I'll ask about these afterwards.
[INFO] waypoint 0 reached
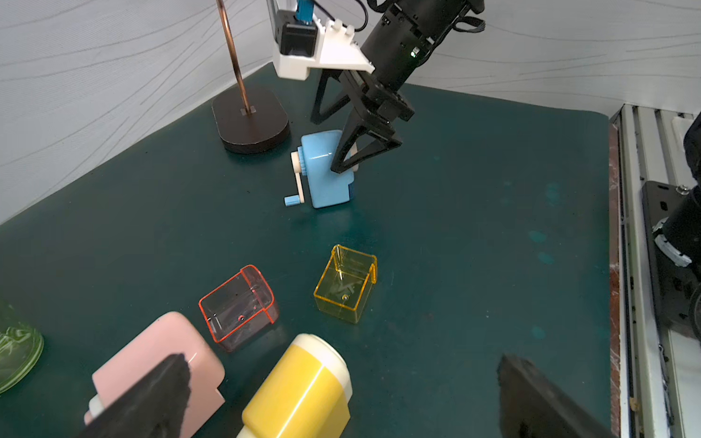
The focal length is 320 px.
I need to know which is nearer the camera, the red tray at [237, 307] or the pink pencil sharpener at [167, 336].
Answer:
The pink pencil sharpener.
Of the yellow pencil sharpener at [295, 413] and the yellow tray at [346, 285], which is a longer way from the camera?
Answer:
The yellow tray.
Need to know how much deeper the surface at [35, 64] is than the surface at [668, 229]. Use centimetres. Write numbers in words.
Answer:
Nine centimetres.
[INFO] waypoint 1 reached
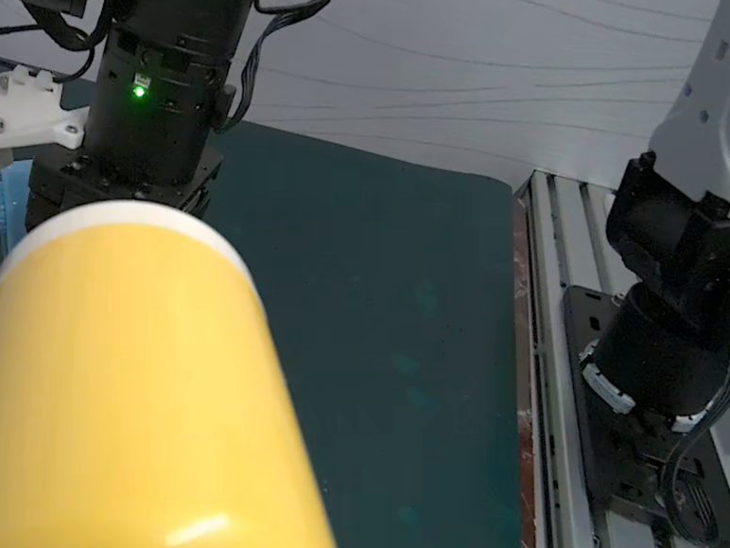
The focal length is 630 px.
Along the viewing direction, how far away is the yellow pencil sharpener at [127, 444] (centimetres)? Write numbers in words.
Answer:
Six centimetres.
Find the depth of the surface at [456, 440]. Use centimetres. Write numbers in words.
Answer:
Forty-one centimetres.
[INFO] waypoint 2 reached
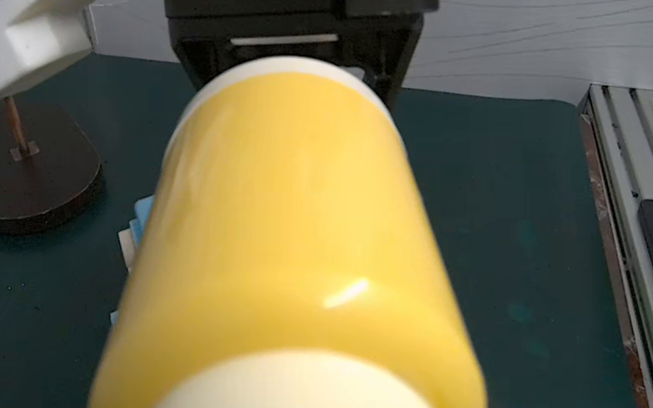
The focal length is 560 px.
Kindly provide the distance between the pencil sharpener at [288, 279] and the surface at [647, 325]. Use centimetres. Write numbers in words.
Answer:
Forty-six centimetres.
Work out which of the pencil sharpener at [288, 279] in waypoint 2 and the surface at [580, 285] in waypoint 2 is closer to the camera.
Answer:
The pencil sharpener at [288, 279] in waypoint 2.
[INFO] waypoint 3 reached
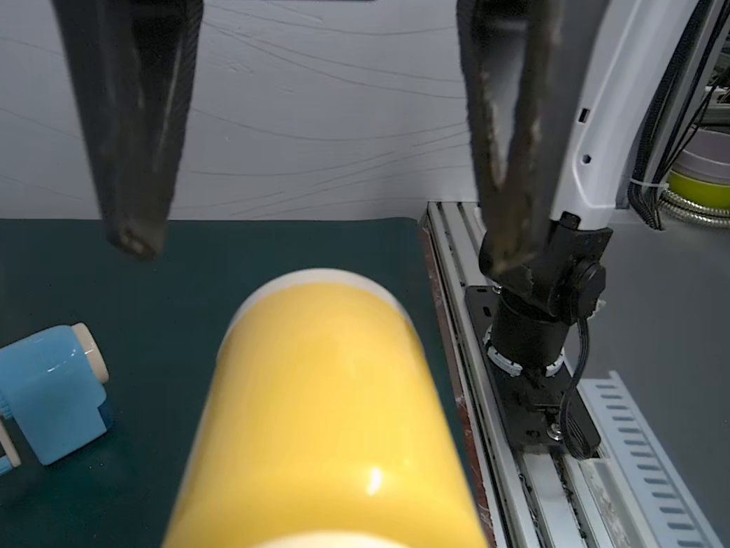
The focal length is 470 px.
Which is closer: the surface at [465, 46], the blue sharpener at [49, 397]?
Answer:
The surface at [465, 46].
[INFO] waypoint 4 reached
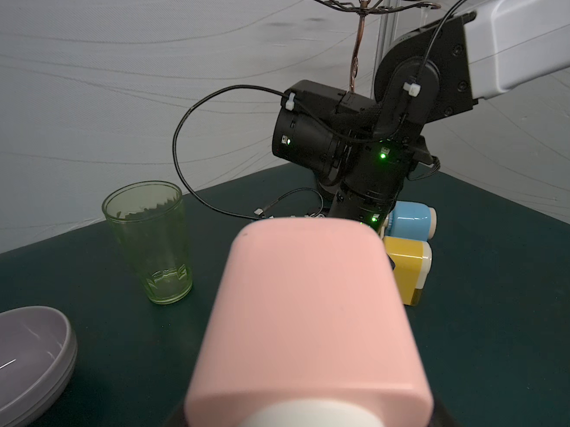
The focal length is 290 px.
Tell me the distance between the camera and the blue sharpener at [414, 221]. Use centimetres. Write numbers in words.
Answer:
Forty-one centimetres.
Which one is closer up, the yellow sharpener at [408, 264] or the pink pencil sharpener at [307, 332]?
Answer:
The pink pencil sharpener.
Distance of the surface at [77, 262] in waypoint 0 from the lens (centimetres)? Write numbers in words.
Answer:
Thirty-eight centimetres.
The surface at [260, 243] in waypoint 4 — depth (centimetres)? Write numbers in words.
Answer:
Nine centimetres.
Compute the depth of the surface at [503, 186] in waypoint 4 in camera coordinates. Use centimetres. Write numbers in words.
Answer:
Sixty-five centimetres.
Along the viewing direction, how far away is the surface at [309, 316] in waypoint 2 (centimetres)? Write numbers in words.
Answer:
Six centimetres.
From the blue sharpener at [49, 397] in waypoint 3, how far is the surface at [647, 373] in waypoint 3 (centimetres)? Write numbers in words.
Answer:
Forty-nine centimetres.
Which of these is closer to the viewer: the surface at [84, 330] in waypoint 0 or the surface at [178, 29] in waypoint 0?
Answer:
The surface at [84, 330] in waypoint 0.
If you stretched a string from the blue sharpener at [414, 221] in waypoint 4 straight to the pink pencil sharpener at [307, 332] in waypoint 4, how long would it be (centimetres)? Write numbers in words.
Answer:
Thirty-nine centimetres.
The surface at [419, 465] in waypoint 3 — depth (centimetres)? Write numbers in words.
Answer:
Seven centimetres.
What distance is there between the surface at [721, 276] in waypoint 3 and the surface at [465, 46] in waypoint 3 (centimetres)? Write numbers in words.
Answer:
Fifty-nine centimetres.
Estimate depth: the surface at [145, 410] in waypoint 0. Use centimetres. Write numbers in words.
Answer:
Seven centimetres.
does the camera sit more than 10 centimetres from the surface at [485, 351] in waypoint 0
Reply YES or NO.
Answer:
YES.
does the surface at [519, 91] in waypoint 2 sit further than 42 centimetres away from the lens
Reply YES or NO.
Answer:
YES.
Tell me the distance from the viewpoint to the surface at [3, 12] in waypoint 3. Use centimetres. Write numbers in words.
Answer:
Fifty-six centimetres.
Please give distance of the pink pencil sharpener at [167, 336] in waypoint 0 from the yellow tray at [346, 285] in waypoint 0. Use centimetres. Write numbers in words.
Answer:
Sixteen centimetres.
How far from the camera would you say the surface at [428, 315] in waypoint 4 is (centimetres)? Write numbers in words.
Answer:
Thirty-seven centimetres.
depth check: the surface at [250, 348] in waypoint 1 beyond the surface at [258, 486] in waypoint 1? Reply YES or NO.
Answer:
YES.
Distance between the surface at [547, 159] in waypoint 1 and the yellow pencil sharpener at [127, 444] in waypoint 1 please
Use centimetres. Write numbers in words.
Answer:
Seventy-two centimetres.
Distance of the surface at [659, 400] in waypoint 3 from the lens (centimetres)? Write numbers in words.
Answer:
Forty-one centimetres.
